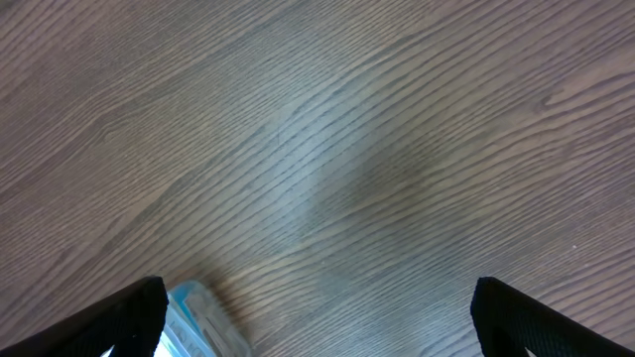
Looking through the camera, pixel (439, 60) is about 308 mm away.
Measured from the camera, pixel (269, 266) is 341 mm away.
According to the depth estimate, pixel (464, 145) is 312 mm from the camera.
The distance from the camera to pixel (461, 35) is 304 mm.
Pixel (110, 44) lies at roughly 336 mm from the camera.
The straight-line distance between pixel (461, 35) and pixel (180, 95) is 286 mm.
